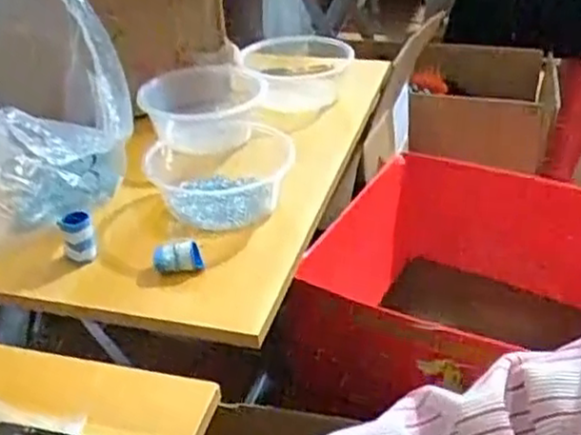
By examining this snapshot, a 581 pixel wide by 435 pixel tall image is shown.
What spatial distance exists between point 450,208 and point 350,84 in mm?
290

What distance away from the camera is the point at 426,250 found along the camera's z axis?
1.119m

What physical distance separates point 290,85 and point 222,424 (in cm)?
42.3

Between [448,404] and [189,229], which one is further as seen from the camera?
[189,229]

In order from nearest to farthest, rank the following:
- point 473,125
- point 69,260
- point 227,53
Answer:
point 69,260 < point 227,53 < point 473,125

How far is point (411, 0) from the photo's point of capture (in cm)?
245.9

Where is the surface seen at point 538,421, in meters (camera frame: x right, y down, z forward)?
(0.103, 0.084, 0.288)

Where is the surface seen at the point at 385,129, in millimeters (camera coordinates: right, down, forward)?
(140, -128, 1055)

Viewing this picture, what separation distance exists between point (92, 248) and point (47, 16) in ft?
0.758

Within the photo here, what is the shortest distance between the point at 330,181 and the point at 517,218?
0.995 feet

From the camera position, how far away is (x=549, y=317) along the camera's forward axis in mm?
1077

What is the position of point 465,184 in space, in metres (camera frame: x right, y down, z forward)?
(0.263, -0.049, 1.072)

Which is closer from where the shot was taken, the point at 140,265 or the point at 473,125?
the point at 140,265

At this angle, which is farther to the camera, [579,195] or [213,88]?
[579,195]

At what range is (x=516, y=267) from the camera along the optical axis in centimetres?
115.5

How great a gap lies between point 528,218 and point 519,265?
0.369ft

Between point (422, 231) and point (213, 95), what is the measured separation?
42.0cm

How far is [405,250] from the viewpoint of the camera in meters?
1.102

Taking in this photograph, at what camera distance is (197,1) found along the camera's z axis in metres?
0.834

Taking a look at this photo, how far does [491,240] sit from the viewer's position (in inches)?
44.13

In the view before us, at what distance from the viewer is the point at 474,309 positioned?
3.629ft

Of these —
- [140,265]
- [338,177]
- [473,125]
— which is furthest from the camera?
[473,125]

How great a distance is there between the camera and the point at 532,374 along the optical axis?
0.313m
